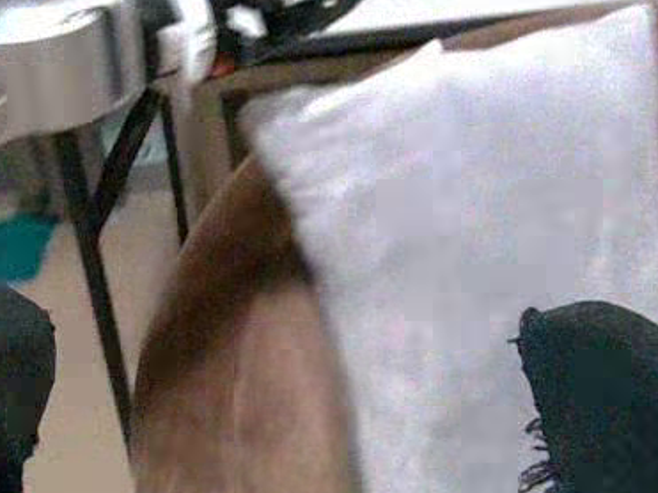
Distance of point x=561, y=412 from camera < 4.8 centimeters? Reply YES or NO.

NO

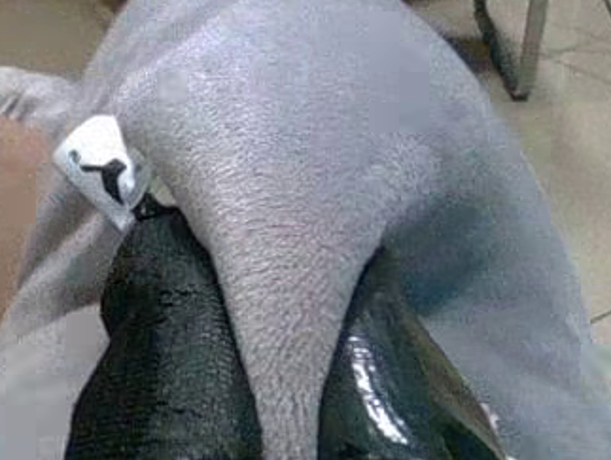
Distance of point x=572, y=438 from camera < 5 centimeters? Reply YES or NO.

NO

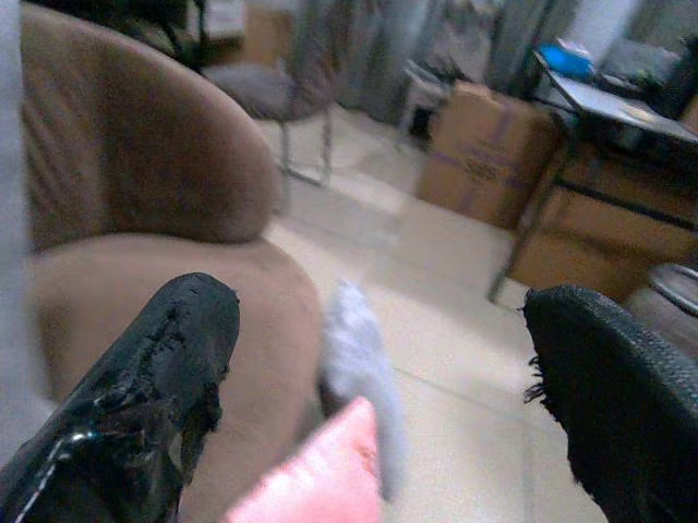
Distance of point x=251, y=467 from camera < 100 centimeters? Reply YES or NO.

YES

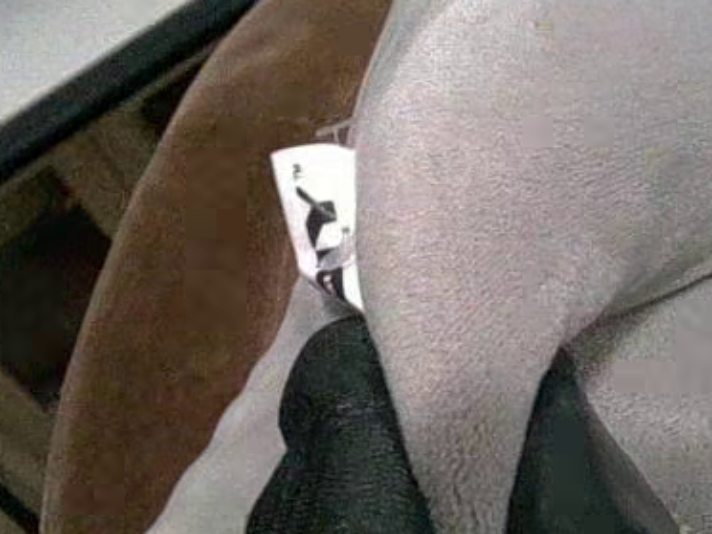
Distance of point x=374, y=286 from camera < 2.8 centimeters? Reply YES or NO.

NO

